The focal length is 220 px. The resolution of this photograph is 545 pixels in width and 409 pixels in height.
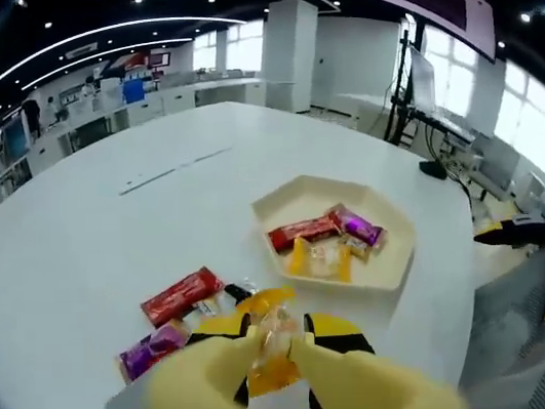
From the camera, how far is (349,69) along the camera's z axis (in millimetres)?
3750

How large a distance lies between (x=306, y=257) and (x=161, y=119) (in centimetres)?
93.2

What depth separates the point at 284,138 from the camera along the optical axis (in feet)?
1.90

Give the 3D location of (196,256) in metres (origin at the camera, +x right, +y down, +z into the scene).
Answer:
(-0.090, 0.061, 0.240)

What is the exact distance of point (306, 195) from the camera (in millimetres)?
338

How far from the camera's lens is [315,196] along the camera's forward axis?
0.34 metres

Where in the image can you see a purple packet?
(149, 352)

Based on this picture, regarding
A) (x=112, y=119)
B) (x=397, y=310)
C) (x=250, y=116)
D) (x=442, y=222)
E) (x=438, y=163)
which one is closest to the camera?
(x=397, y=310)

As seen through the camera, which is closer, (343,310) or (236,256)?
(343,310)

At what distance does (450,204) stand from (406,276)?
28.6cm

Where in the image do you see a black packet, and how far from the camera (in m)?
(239, 293), 0.195 m

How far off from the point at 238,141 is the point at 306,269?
1.411 feet

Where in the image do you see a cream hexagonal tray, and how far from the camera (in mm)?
[389,268], 224 mm

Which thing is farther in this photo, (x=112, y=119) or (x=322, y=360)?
(x=112, y=119)

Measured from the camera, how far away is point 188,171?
413 millimetres

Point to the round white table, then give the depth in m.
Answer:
[91,225], 0.271 m

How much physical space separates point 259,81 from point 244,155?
2.81m

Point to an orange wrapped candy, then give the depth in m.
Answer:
(268, 348), 0.105 m

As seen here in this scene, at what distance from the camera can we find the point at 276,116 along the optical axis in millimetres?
812

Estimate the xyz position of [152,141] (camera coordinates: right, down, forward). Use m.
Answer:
(-0.370, -0.199, 0.578)

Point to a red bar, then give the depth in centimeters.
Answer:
(181,295), 18.1 centimeters

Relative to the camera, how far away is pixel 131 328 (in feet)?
0.51

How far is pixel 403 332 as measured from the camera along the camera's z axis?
0.16 meters
